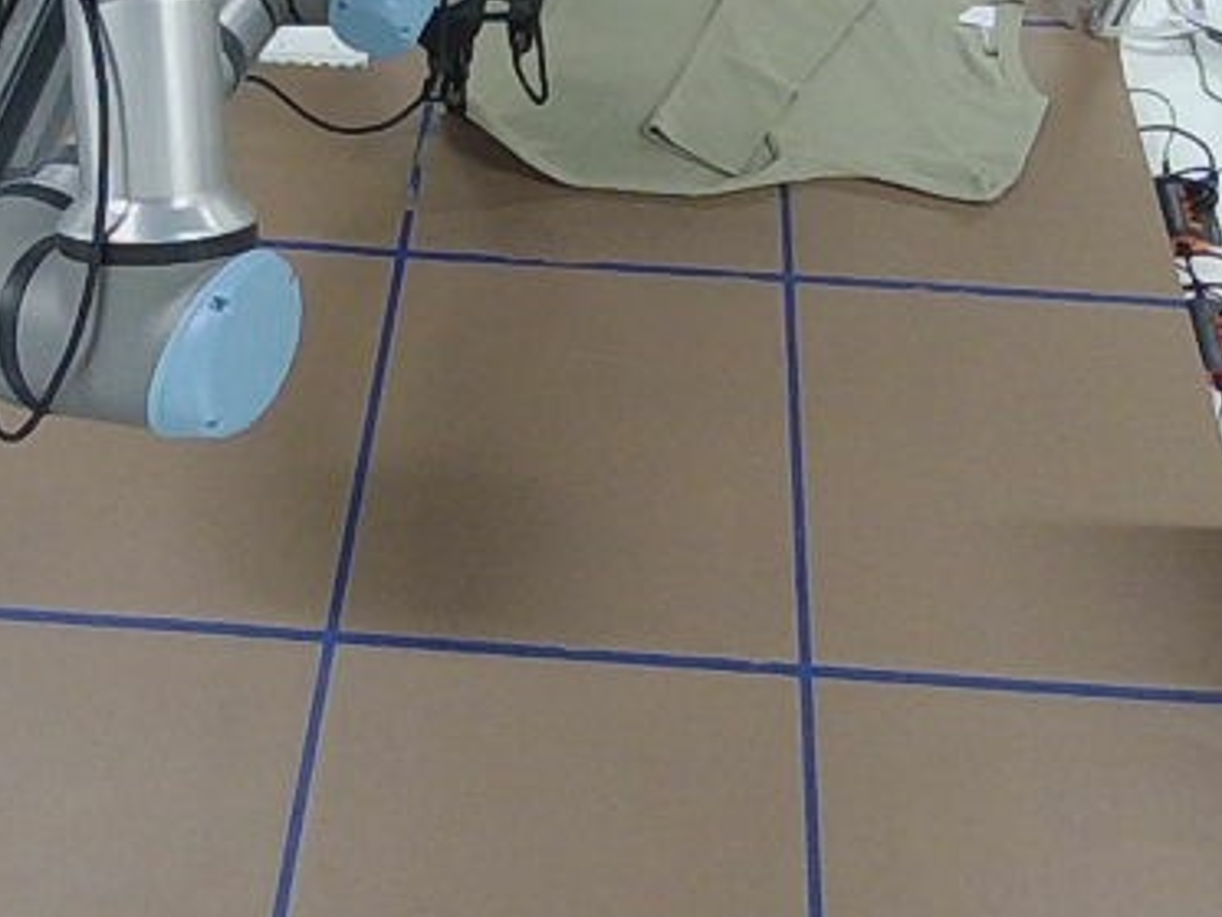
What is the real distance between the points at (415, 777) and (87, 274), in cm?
49.9
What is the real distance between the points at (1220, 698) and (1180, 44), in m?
0.924
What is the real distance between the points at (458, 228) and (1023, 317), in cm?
58.1
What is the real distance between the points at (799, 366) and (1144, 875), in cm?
50.0
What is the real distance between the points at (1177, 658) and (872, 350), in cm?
37.1
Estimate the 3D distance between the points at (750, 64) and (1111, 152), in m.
0.409
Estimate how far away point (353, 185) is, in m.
1.311
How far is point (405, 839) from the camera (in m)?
0.931
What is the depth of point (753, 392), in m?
1.160
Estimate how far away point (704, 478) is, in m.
1.109
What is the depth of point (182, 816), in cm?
94.2
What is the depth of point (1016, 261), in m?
1.253
